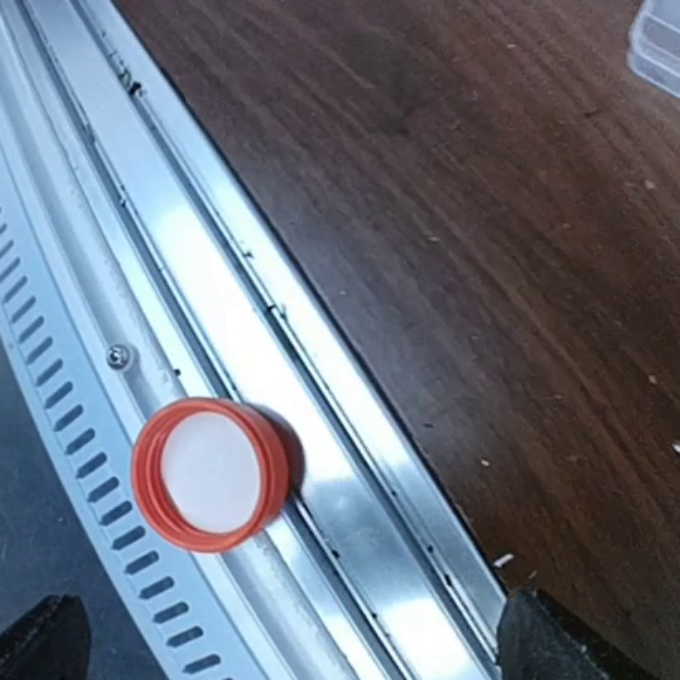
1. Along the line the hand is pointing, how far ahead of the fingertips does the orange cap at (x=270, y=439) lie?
Approx. 0.088 m.
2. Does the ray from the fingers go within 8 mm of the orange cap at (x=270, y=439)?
No
